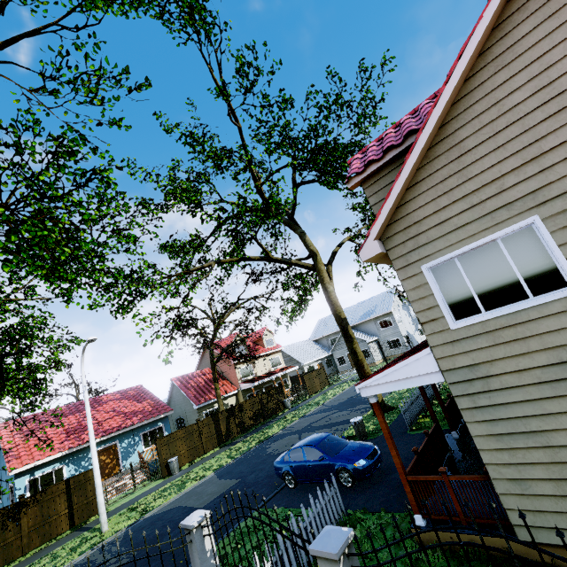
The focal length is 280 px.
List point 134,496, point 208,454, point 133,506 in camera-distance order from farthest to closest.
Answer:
point 208,454, point 134,496, point 133,506

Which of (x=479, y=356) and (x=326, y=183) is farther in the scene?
(x=326, y=183)

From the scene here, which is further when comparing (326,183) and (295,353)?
(295,353)

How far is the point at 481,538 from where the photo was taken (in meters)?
2.56

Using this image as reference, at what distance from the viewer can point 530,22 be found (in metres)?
4.82

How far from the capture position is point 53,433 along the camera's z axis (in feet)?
67.9

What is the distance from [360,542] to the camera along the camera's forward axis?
685cm

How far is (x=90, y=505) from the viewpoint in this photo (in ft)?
52.8

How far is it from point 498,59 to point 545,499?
7687mm

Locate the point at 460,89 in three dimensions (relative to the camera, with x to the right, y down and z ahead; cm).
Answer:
(342, -374, 548)

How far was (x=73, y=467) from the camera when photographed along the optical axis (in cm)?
1964

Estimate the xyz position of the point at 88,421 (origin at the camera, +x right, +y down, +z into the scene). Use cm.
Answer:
(-1017, 718, 1477)

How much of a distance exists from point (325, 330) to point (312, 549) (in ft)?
148

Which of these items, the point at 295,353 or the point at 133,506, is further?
the point at 295,353

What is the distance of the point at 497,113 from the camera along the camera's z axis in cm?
511

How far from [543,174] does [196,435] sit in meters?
24.4

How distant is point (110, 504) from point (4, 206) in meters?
17.7

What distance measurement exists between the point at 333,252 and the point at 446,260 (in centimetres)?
1520

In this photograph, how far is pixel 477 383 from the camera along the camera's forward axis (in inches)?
211

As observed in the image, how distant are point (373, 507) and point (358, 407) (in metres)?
13.0

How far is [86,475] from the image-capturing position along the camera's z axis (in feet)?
54.1

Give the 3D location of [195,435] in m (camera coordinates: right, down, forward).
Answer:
(-6.75, 11.64, 21.72)

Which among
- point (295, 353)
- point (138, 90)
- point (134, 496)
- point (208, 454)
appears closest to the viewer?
point (138, 90)
